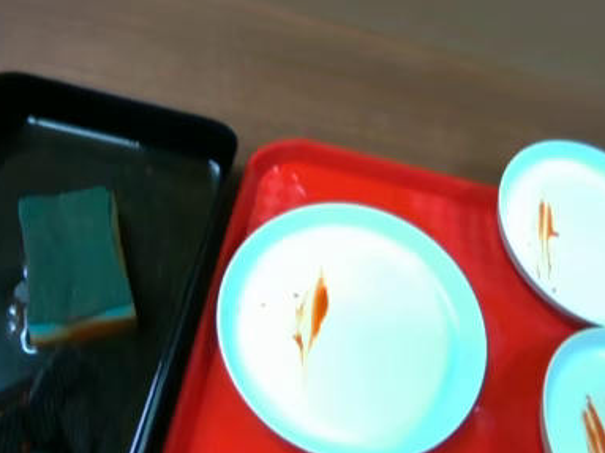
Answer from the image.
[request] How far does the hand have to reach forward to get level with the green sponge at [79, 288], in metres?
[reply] About 0.174 m
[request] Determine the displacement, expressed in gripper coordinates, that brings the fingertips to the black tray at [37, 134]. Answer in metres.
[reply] 0.247 m left, then 0.057 m down, then 0.300 m forward
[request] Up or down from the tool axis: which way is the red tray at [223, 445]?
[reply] Down
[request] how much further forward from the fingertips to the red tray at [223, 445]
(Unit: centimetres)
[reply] About 13.0 cm
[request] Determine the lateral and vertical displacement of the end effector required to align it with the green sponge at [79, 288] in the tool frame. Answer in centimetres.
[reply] 16.4 cm left, then 10.8 cm down
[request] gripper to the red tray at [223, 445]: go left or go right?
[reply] Left
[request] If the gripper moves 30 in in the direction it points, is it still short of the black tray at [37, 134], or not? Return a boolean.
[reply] False
